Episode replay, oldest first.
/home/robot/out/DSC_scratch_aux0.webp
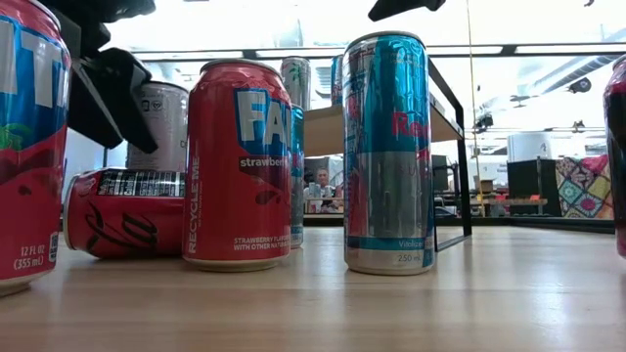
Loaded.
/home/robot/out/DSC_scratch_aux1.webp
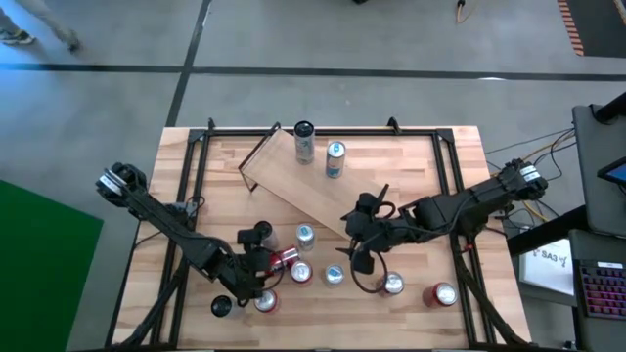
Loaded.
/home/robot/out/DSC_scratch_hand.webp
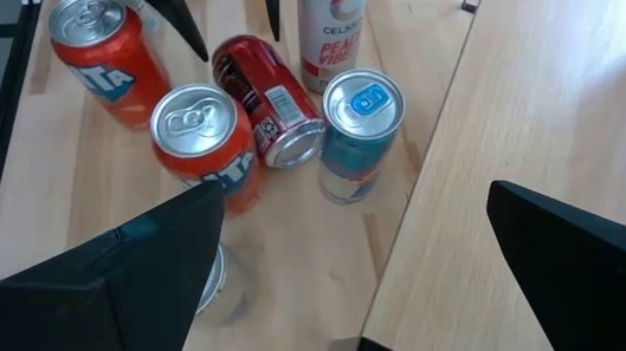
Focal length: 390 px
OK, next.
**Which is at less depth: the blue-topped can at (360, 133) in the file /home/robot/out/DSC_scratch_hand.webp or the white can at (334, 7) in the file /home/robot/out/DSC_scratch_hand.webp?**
The blue-topped can.

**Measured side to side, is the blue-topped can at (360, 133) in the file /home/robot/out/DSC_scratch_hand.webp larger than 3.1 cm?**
Yep.

